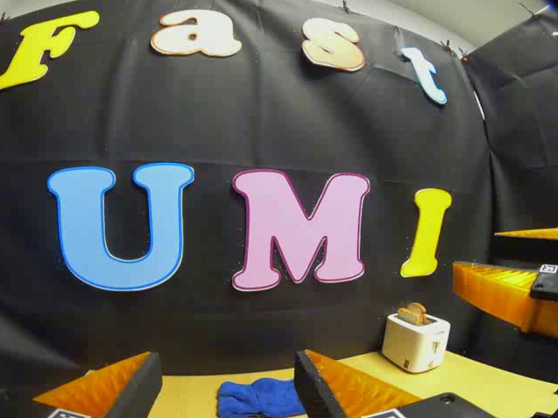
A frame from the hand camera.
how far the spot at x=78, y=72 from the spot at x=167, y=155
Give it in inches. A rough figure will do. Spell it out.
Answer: Fifteen inches.
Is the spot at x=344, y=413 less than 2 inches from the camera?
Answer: No.
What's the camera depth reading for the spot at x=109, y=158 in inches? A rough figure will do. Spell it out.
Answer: Twenty-one inches.
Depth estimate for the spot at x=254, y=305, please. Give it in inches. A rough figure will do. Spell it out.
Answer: Twenty-five inches.
